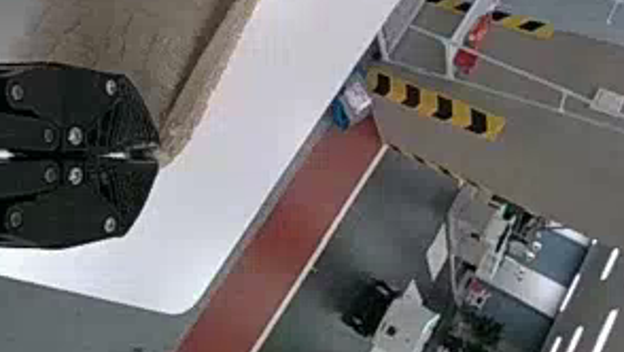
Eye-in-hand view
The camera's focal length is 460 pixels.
I need to know which of point (548, 338) and point (272, 317) is farther from the camera.

point (548, 338)

Is point (451, 204) more distant from the camera than 50 ft?

no

From where this photo was taken, how far away is point (618, 26) (feet)? Digits only.

7.1

how far away is point (296, 236) from the camera in this shot
I need it in feet. Digits only.

9.3

Find the distance between point (304, 166) and the camera. I need it in feet. Digits only.

8.3

